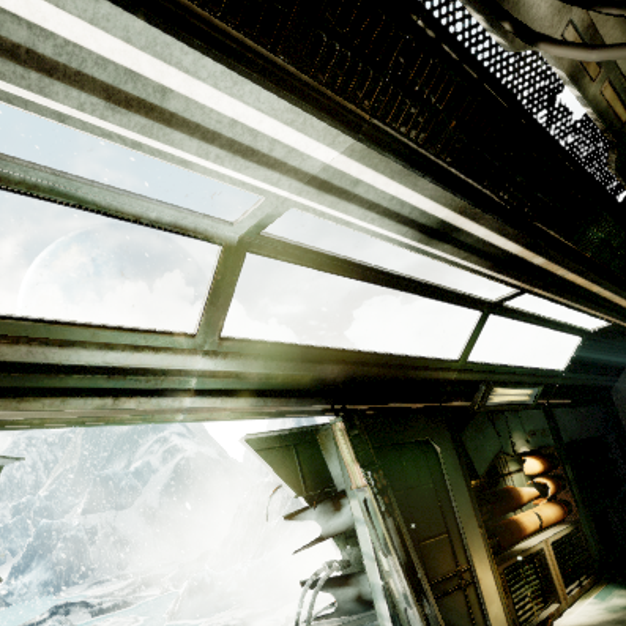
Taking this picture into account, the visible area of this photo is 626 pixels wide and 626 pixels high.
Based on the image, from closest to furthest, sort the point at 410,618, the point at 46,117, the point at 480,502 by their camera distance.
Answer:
1. the point at 46,117
2. the point at 410,618
3. the point at 480,502

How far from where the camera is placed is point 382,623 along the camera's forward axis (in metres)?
4.12

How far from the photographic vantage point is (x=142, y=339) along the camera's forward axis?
2.89 m

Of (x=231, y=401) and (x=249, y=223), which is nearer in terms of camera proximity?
(x=249, y=223)

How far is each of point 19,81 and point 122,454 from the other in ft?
222

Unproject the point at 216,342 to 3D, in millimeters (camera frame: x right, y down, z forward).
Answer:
(-649, 206, 3298)

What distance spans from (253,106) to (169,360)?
1.56 metres

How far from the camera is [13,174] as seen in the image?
7.06ft

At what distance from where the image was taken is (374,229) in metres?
3.50

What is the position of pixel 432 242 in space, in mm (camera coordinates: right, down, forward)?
(838, -483, 3921)

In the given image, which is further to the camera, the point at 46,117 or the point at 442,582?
the point at 442,582

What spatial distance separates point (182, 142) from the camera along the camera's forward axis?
2.29 m

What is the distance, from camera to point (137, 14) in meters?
1.73

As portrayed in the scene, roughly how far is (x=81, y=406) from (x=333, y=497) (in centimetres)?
290

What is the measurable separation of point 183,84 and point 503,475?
673cm

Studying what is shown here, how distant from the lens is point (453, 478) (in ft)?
18.0

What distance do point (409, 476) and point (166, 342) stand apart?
312cm

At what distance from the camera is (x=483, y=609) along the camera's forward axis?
16.3ft

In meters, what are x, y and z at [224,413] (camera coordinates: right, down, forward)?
(-0.66, 0.75, 3.59)

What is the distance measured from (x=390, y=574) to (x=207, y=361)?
97.4 inches

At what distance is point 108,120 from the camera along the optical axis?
2061 millimetres

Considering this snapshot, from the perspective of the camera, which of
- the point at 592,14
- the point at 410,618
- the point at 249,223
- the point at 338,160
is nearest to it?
the point at 338,160
